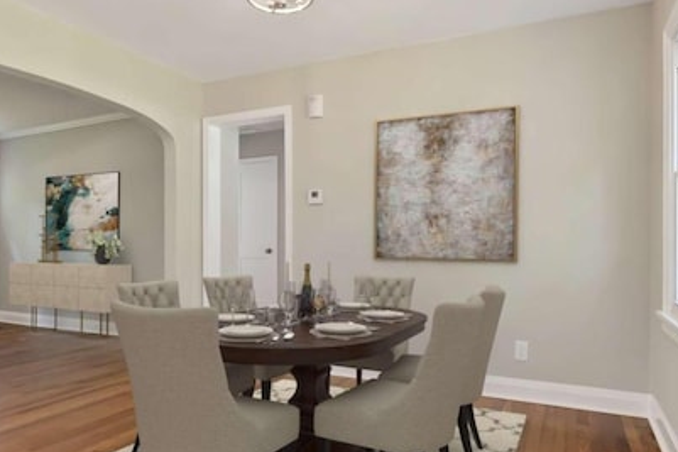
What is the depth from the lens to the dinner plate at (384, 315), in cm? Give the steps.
Opposite edges: (359, 315), (408, 315)
Actual size parallel to the image plane ≈ 25.6 cm
Apparent size = 408 − 359 = 49 px
Focal length ≈ 490 px
Depth = focal length × actual size / apparent size = 490 × 25.6 / 49 = 256.0 cm
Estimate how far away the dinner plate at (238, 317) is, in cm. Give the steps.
Opposite edges: (217, 317), (254, 317)
Actual size parallel to the image plane ≈ 18.2 cm
Apparent size = 254 − 217 = 37 px
Depth = focal length × actual size / apparent size = 490 × 18.2 / 37 = 241.0 cm
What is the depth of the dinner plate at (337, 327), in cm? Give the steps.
Opposite edges: (314, 328), (367, 328)
Actual size parallel to the image plane ≈ 22.8 cm
Apparent size = 367 − 314 = 53 px
Depth = focal length × actual size / apparent size = 490 × 22.8 / 53 = 210.8 cm
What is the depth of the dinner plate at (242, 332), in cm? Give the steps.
Opposite edges: (218, 331), (273, 331)
Actual size parallel to the image plane ≈ 22.2 cm
Apparent size = 273 − 218 = 55 px
Depth = focal length × actual size / apparent size = 490 × 22.2 / 55 = 197.8 cm
